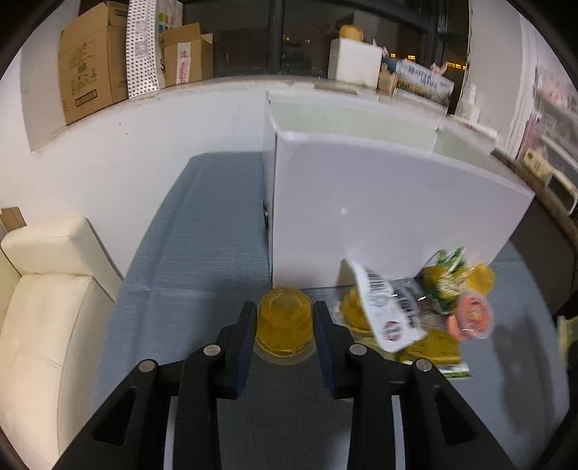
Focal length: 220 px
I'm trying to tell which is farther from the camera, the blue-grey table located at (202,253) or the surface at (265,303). The blue-grey table located at (202,253).
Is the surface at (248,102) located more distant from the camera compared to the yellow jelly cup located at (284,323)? Yes.
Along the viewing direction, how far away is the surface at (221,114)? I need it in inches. Approximately 13.5 in.
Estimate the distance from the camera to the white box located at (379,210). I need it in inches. Approximately 4.8 in.
